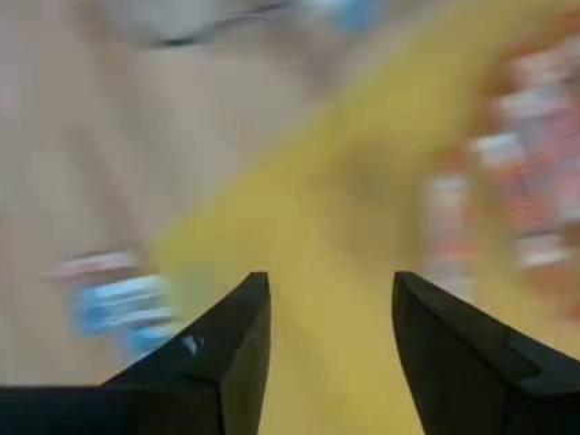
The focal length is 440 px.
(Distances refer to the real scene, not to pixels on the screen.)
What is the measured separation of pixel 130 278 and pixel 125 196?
5.4 centimetres

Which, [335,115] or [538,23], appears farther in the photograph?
[335,115]

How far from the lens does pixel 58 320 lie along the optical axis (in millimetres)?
326

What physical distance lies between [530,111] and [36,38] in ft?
1.02

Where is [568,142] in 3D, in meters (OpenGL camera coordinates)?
(0.120, 0.032, -0.189)

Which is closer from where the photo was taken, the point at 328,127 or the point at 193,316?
the point at 328,127

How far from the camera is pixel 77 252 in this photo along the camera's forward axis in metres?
0.31

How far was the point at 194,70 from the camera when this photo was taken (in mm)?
264

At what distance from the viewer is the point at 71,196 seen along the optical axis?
1.012 feet

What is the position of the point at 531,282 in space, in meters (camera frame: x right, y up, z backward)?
(0.113, -0.031, -0.206)

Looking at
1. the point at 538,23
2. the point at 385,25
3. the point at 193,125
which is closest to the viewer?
the point at 538,23

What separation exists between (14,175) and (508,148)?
325mm

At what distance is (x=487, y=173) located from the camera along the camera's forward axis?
20.9cm

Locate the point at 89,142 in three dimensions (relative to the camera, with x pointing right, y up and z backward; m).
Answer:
(-0.133, 0.049, -0.298)

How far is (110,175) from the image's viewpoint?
0.967 feet

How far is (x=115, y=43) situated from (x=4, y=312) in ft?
0.73

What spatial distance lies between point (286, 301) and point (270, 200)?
59 millimetres

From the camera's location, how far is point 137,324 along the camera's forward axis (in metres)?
0.29

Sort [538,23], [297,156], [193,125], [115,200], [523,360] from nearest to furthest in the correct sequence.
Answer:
[523,360]
[538,23]
[297,156]
[193,125]
[115,200]

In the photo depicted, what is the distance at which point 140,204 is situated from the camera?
0.29 m

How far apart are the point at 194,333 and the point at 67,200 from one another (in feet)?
0.91

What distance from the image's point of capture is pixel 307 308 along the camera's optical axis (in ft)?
0.83
